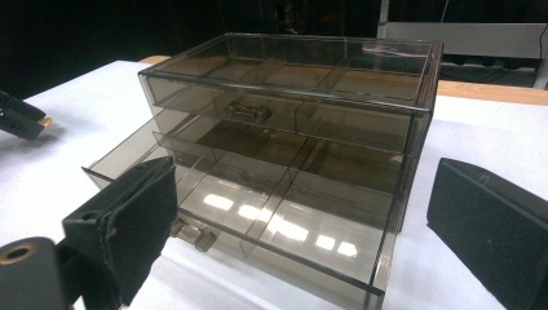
dist pixel (350, 58) to pixel (60, 120) (millimeters)	429
range to pixel (350, 58) (millimeters)	265
dist pixel (379, 262) to pixel (266, 278) (millimeters)	87
lens-to-pixel (345, 63) distance (millimeters)	268
estimated depth of pixel (266, 278) (millimeters)	194
pixel (60, 120) z-depth (millimeters)	423
